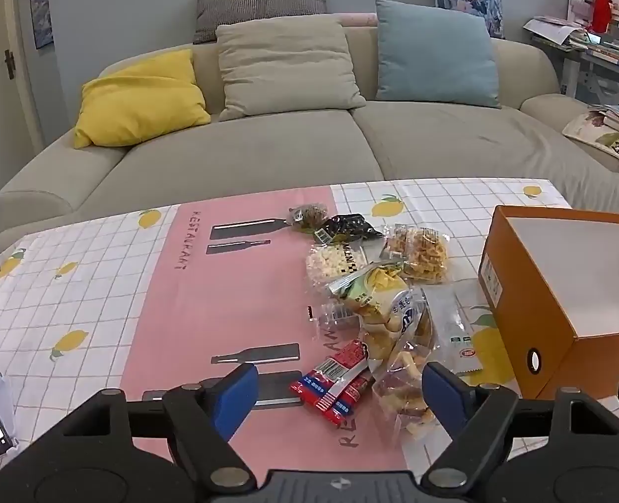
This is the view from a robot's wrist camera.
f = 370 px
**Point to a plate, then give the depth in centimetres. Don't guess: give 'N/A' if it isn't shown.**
N/A

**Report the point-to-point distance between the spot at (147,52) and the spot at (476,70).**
A straight line from the spot at (147,52) to the spot at (476,70) would be 130.0cm long.

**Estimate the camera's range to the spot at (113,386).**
Measured from the camera, the spot at (113,386) is 37.0cm away.

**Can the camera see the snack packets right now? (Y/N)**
Y

